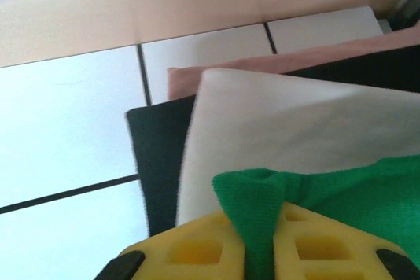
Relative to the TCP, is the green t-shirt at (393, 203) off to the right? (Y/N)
Y
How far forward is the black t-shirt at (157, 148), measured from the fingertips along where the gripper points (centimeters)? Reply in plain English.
The fingertips would come level with the black t-shirt at (157, 148) after a forward move of 5.6 cm.
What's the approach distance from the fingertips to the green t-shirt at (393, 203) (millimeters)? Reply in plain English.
The forward distance from the fingertips along the tool axis to the green t-shirt at (393, 203) is 13 mm.
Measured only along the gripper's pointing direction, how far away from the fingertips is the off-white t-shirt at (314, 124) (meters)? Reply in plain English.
The approach-axis offset between the TCP and the off-white t-shirt at (314, 124) is 0.050 m.
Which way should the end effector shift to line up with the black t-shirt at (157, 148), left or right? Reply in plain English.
To line up with the black t-shirt at (157, 148), the gripper must shift left.
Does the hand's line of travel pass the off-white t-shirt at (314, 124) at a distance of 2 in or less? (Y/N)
Y
